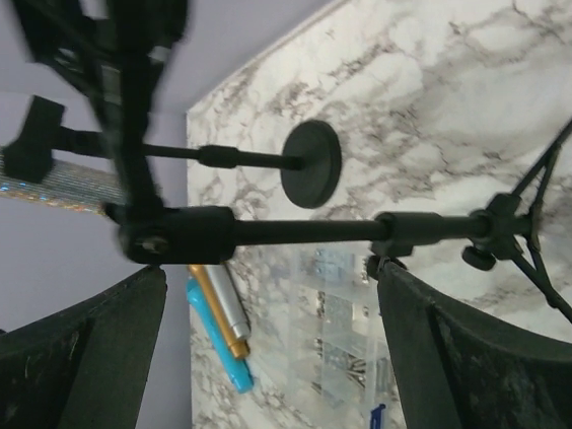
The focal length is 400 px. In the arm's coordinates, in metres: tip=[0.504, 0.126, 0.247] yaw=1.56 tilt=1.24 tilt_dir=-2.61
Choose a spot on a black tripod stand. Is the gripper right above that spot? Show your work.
Black tripod stand: at (110, 68)
Where the gripper would land: (513, 256)
Error right in the image ≈ 0.026 m (measured in the arm's xy plane; from this camera angle, the point appears left of the landing spot)
Error up in the image ≈ 0.052 m
Image right, in the arm's axes = (cos(yaw), sin(yaw)) = (cos(1.56), sin(1.56)) = (0.011, 1.000)
Image up, in the arm's axes = (-sin(yaw), cos(yaw)) = (-1.000, 0.011)
Move = error right × image right + error up × image up = 0.026 × (0.011, 1.000) + 0.052 × (-1.000, 0.011) = (-0.052, 0.027) m
Goal = tip + move = (0.504, 0.126) + (-0.052, 0.027) = (0.452, 0.153) m
Length of the move = √((-0.052)² + 0.027²) = 0.059 m
Lined up (within 0.02 m)? 0.059 ≥ 0.02, so no
